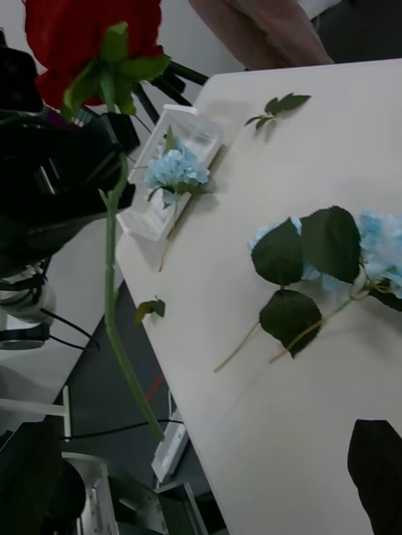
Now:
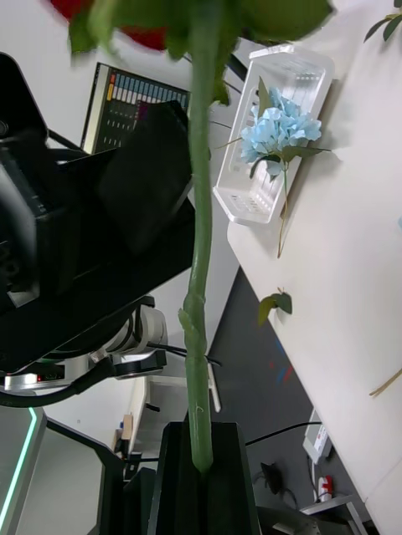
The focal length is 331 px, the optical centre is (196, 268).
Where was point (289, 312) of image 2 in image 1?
[162, 315]
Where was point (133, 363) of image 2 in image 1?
[18, 331]
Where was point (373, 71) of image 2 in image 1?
[248, 147]
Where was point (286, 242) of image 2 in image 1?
[168, 259]
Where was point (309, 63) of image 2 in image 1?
[207, 127]
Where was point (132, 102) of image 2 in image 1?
hidden
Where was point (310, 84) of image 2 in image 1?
[206, 142]
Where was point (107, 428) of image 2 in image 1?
out of view
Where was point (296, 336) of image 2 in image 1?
[164, 335]
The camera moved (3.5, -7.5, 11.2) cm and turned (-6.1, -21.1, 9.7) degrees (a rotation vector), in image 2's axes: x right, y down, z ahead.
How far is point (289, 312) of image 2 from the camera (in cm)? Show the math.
Same point in image 1: (162, 315)
Lens distortion: small
With the camera's turn undone = (162, 315) rotated by (6.1, 21.1, -9.7) degrees = (291, 275)
Parallax in y = 275 − 312 = -37 px
Pixels from centre = 275 − 268 = 7 px
Depth = (focal length × move down − pixels from centre × move ahead) / parallax = (331 × (-7.5) − 7 × 11.2) / (-37) = (-2482.5 − 78.4) / (-37) = -2560.9 / (-37) = 69.2 cm
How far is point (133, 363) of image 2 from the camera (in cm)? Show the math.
Same point in image 1: (18, 331)
Lens distortion: small
With the camera's turn undone = (18, 331) rotated by (6.1, 21.1, -9.7) degrees = (164, 306)
Parallax in y = 306 − 363 = -57 px
Pixels from centre = 306 − 268 = 38 px
Depth = (focal length × move down − pixels from centre × move ahead) / parallax = (331 × (-7.5) − 38 × 11.2) / (-57) = (-2482.5 − 425.6) / (-57) = -2908.1 / (-57) = 51.0 cm
